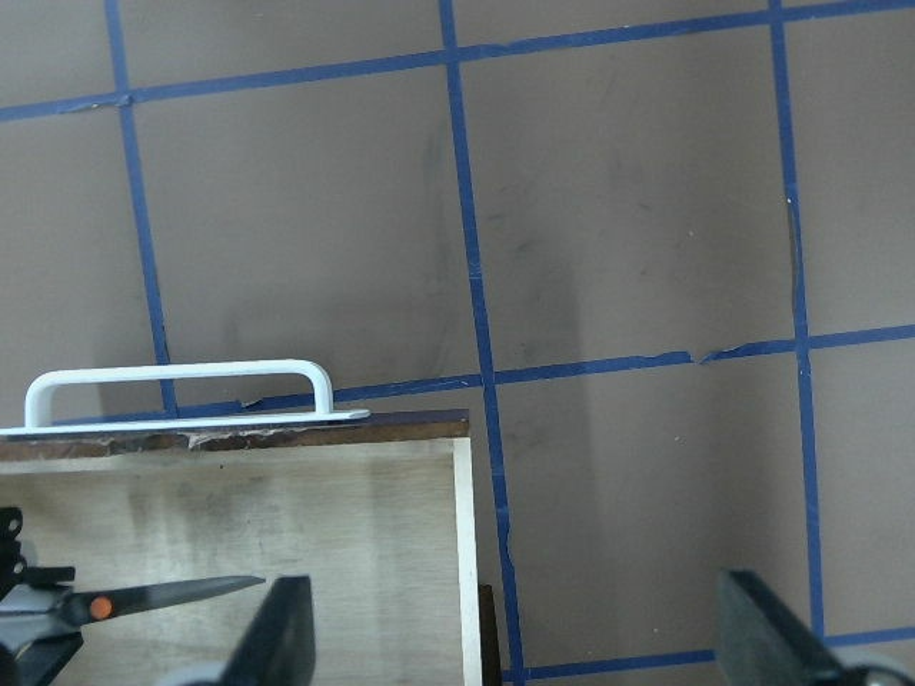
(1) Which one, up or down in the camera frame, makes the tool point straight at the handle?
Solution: up
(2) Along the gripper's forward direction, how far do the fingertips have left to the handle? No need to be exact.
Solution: 0.20 metres
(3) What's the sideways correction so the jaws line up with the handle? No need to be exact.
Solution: left by 0.24 metres
